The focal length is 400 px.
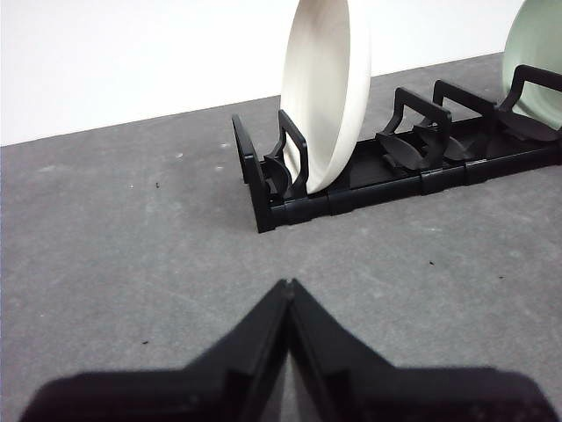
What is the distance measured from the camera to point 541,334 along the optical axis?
0.244 m

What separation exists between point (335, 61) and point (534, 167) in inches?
8.96

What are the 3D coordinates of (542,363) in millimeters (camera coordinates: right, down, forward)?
(145, 86, 227)

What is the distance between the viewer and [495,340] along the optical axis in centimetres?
24.4

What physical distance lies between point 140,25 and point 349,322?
57.7 cm

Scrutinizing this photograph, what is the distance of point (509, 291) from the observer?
27.5 centimetres

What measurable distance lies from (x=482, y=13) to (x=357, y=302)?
2.332ft

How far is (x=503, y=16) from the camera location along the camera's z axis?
0.760m

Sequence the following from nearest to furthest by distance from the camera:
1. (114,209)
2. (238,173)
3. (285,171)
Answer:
(285,171) → (114,209) → (238,173)

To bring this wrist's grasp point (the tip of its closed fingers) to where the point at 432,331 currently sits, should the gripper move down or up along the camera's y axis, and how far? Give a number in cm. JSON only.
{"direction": "down", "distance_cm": 4.7}

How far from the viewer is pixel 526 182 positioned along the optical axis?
0.386 metres

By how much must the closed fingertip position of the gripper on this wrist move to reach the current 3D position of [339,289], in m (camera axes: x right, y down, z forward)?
(0.037, 0.028, 0.171)

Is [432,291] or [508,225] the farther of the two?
[508,225]

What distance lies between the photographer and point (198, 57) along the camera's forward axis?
668 mm

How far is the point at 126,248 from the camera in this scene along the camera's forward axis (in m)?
0.370

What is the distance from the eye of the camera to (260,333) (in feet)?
0.303

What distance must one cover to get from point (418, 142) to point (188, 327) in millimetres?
321

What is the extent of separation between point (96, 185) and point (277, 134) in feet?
0.803

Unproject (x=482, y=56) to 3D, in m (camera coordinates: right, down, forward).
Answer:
(0.382, -0.304, 0.786)

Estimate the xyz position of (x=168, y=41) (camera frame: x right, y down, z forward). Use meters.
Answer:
(-0.192, -0.273, 0.645)

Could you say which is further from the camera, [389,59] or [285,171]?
[389,59]

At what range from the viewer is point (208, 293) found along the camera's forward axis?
0.307m

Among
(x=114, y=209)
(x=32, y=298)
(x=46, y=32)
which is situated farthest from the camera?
(x=46, y=32)

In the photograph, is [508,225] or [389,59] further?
[389,59]

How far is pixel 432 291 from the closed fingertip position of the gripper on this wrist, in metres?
0.191

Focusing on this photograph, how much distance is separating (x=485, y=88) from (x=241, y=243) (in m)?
0.498

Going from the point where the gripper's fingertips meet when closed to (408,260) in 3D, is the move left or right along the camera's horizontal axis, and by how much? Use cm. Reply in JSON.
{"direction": "right", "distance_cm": 9.4}
